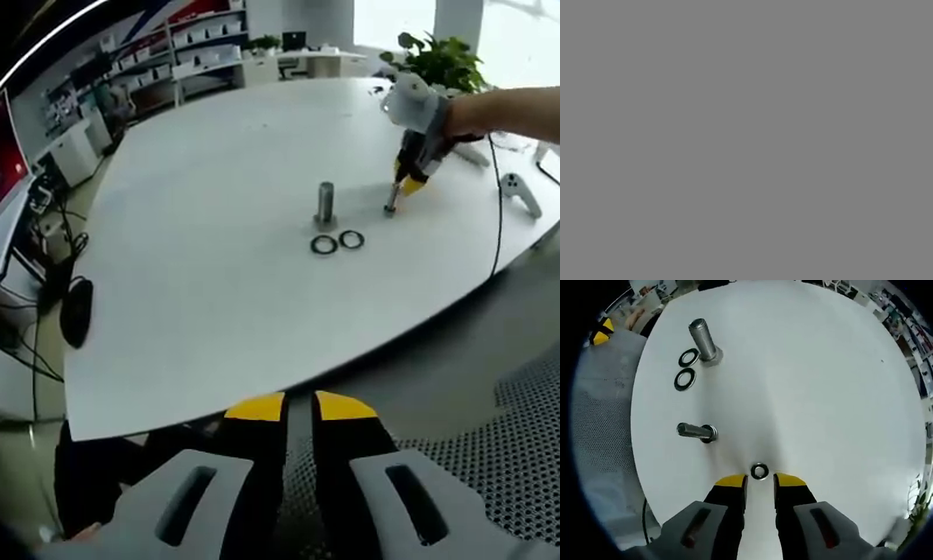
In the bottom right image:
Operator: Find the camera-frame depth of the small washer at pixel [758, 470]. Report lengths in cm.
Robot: 12.7 cm
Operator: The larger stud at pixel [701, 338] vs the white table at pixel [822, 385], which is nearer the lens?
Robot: the larger stud
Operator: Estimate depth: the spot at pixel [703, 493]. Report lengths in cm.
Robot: 12.2 cm
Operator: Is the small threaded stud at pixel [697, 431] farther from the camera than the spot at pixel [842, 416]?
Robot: nope
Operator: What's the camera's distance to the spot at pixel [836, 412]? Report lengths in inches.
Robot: 5.5 in
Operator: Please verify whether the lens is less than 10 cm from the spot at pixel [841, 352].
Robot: nope
